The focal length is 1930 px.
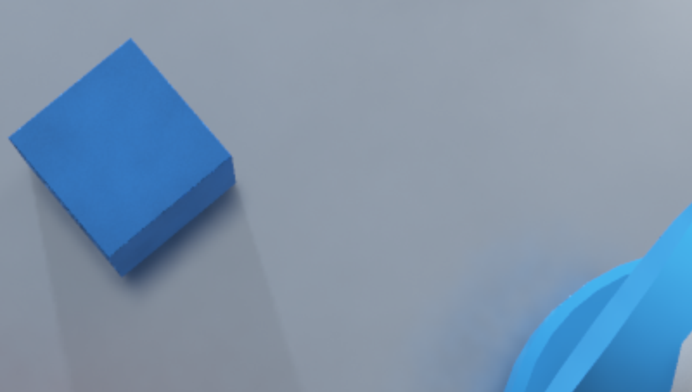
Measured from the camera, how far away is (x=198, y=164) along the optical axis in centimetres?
65.1

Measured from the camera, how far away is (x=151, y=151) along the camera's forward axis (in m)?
0.65

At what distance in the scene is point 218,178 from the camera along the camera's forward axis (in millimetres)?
671

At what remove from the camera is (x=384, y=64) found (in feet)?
2.34

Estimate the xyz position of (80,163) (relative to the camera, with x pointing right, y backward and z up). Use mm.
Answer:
(-90, -650, 11)

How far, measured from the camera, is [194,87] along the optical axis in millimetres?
711

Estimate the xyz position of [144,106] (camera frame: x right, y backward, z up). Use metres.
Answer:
(-0.069, -0.654, 0.031)

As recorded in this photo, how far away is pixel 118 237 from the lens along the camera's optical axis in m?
0.65

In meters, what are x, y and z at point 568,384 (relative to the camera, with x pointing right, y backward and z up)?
(0.066, -0.579, -0.056)

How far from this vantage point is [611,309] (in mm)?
615

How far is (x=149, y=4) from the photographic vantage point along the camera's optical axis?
71.5cm

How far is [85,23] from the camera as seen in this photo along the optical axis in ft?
2.34
